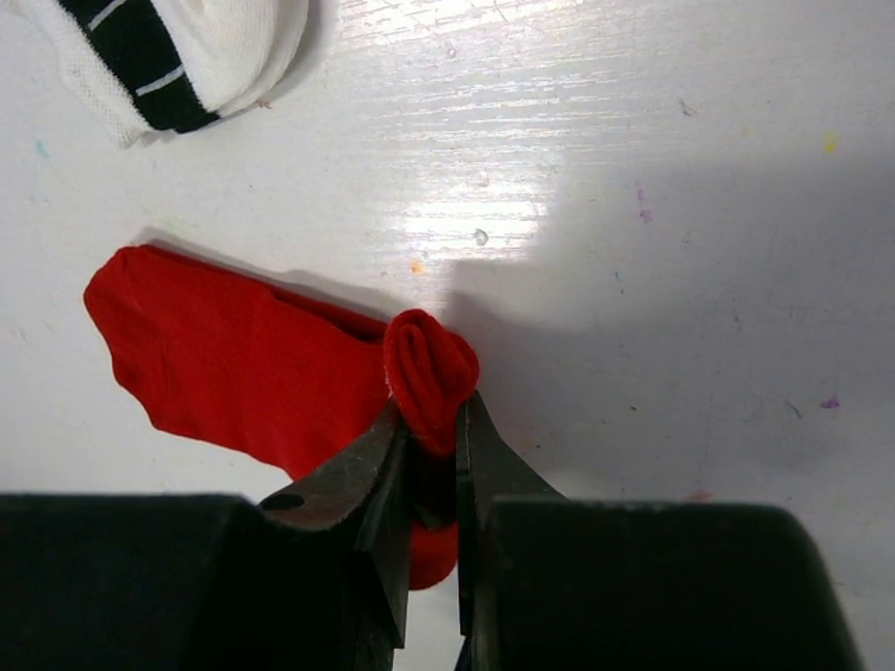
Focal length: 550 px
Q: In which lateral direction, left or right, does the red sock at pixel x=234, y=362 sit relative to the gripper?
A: left
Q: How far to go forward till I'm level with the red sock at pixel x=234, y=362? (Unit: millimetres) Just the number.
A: 25
